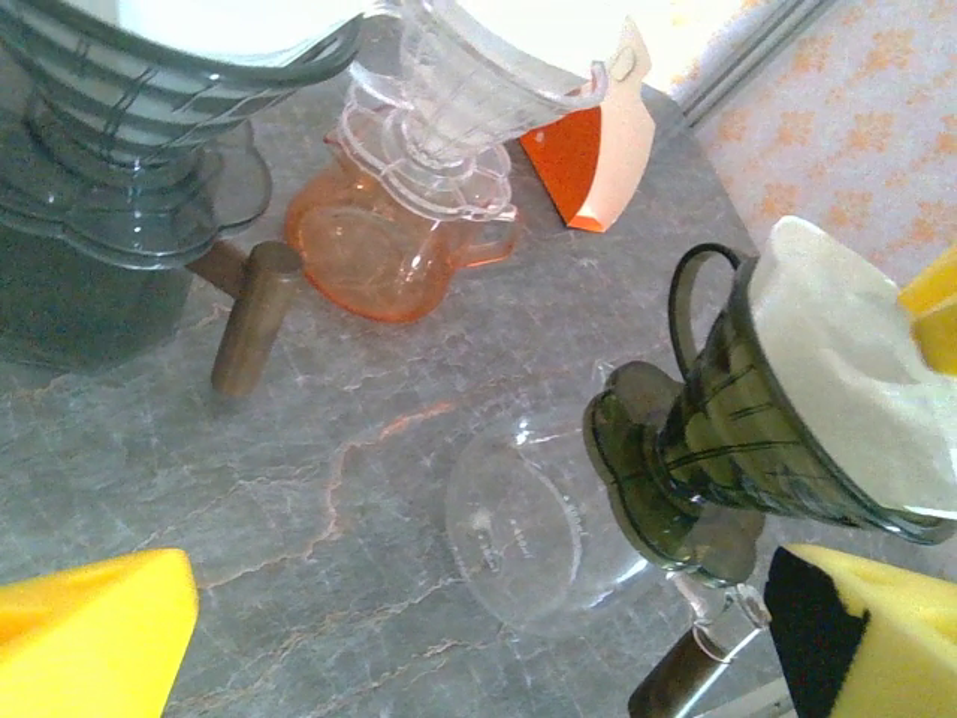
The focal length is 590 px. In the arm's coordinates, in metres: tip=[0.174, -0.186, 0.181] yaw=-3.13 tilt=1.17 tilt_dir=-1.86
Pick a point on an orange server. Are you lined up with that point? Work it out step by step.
Orange server: pixel (397, 255)
Going straight down, the gripper lands at: (212, 689)
Error right in the picture ≈ 0.034 m
Error up in the picture ≈ 0.203 m
Picture right, in the arm's axes = (cos(yaw), sin(yaw)) = (cos(-3.13), sin(-3.13)) = (-1.000, -0.012)
Picture up, in the arm's axes = (-sin(yaw), cos(yaw)) = (0.012, -1.000)
Move = error right * picture right + error up * picture up = 0.034 * (-1.000, -0.012) + 0.203 * (0.012, -1.000) = (-0.032, -0.203) m
New position = tip + move = (0.174, -0.186) + (-0.032, -0.203) = (0.142, -0.389) m
Distance to move = sqrt((-0.032)^2 + (-0.203)^2) = 0.206 m
Lined up (within 0.02 m)? 0.206 >= 0.02, so no
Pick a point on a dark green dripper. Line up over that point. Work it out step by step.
Dark green dripper: pixel (718, 434)
Going straight down, the gripper lands at: (212, 689)
Error right in the picture ≈ 0.104 m
Error up in the picture ≈ 0.064 m
Picture right, in the arm's axes = (cos(yaw), sin(yaw)) = (cos(-3.13), sin(-3.13)) = (-1.000, -0.012)
Picture up, in the arm's axes = (-sin(yaw), cos(yaw)) = (0.012, -1.000)
Move = error right * picture right + error up * picture up = 0.104 * (-1.000, -0.012) + 0.064 * (0.012, -1.000) = (-0.103, -0.065) m
New position = tip + move = (0.174, -0.186) + (-0.103, -0.065) = (0.071, -0.251) m
Distance to move = sqrt((-0.103)^2 + (-0.065)^2) = 0.122 m
Lined up before moving (within 0.02 m)? 0.122 >= 0.02, so no
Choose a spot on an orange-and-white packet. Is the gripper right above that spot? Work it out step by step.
Orange-and-white packet: pixel (591, 165)
Going straight down, the gripper lands at: (212, 689)
Error right in the picture ≈ 0.188 m
Error up in the picture ≈ 0.380 m
Picture right, in the arm's axes = (cos(yaw), sin(yaw)) = (cos(-3.13), sin(-3.13)) = (-1.000, -0.012)
Picture up, in the arm's axes = (-sin(yaw), cos(yaw)) = (0.012, -1.000)
Move = error right * picture right + error up * picture up = 0.188 * (-1.000, -0.012) + 0.380 * (0.012, -1.000) = (-0.183, -0.382) m
New position = tip + move = (0.174, -0.186) + (-0.183, -0.382) = (-0.009, -0.568) m
Distance to move = sqrt((-0.183)^2 + (-0.382)^2) = 0.424 m
Lined up (within 0.02 m)? 0.424 >= 0.02, so no
